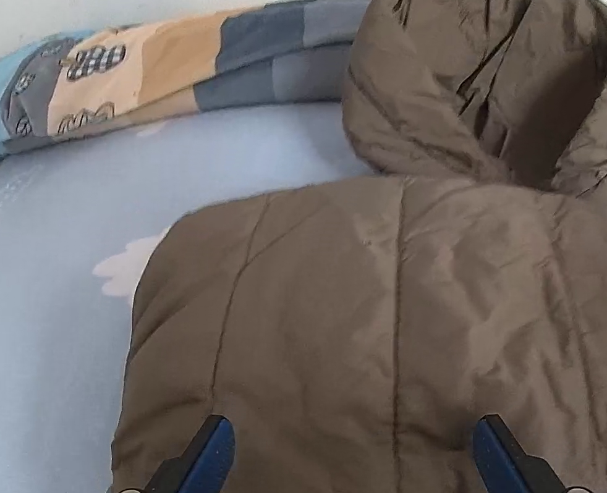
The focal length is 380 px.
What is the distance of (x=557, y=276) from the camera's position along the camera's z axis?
136mm

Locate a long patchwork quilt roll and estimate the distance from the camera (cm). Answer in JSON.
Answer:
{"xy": [141, 74], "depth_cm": 47.1}

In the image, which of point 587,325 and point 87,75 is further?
point 87,75

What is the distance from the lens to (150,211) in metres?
0.343

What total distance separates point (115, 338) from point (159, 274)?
8.4 centimetres

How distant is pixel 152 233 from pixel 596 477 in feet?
1.113

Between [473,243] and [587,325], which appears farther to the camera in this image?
[473,243]

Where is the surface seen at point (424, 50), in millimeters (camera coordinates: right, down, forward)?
(100, -181, 299)

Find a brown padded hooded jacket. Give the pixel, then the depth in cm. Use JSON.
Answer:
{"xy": [407, 303], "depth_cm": 14.0}

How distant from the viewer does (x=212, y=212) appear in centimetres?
21.4

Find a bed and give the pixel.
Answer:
[18,352]

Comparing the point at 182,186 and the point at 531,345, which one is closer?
the point at 531,345

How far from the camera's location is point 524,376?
0.107 metres

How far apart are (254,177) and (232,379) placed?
10.21 inches

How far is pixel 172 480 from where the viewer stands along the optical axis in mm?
74

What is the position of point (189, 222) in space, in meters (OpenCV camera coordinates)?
(-0.065, -0.015, 0.212)

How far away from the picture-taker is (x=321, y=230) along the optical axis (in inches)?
7.07

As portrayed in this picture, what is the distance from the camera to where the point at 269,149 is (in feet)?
1.325

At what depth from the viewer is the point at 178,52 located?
0.465 meters

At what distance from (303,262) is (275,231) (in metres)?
0.027
